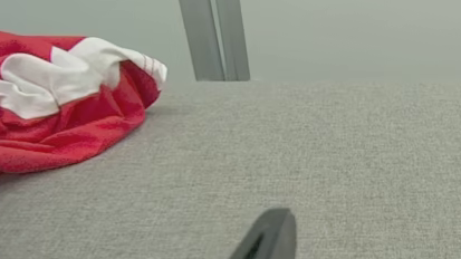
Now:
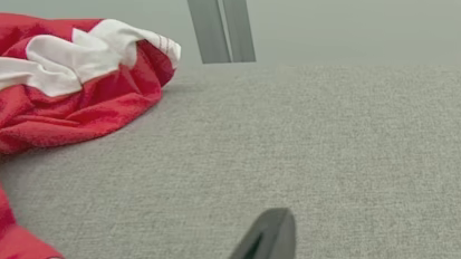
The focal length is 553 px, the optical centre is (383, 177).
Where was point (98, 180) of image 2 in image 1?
[70, 213]
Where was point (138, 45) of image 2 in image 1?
[122, 65]
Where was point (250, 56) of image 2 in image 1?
[244, 74]
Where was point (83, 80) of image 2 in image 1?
[60, 102]
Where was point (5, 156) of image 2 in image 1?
out of view
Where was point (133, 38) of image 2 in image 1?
[116, 58]
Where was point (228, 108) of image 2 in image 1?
[214, 135]
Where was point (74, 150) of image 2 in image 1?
[46, 177]
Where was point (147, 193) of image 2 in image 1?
[121, 230]
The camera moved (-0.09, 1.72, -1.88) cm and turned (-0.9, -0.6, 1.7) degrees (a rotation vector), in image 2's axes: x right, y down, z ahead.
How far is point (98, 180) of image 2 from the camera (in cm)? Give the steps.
Match in image 1: (70, 213)
Lens distortion: small
With the camera's turn undone = (70, 213) rotated by (0.9, 0.6, -1.7) degrees = (79, 213)
Disparity in y = 213 - 180 = 33 px
Pixels from centre = 213 - 177 = 36 px
Depth = (focal length * move down - pixels from centre * move ahead) / disparity = (553 * 1.72 - 36 * (-1.88)) / 33 = (951.16 - (-67.68)) / 33 = 1018.84 / 33 = 30.9 cm
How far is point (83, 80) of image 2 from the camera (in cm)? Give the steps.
Match in image 1: (60, 102)
Lens distortion: small
With the camera's turn undone = (60, 102) rotated by (0.9, 0.6, -1.7) degrees = (65, 103)
Disparity in y = 103 - 80 = 23 px
Pixels from centre = 103 - 177 = -74 px
Depth = (focal length * move down - pixels from centre * move ahead) / disparity = (553 * 1.72 - (-74) * (-1.88)) / 23 = (951.16 - 139.12) / 23 = 812.04 / 23 = 35.3 cm
